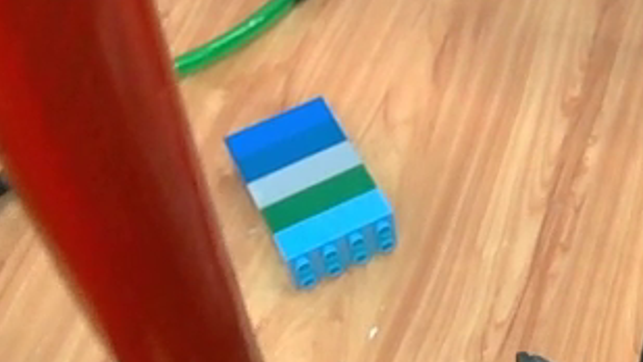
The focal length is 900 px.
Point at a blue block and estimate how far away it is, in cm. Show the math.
Position in the image: (300, 132)
Endpoints: (233, 162), (334, 117)
Size in the image = sqrt((334 - 233)^2 + (162 - 117)^2) = 111 px
Actual size: about 6.4 cm
Distance = focal length * actual size / size in the image = 900 * 6.4 / 111 = 51.9 cm
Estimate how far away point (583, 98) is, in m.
0.557
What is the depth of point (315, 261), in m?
0.490
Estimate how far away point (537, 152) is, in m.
0.539
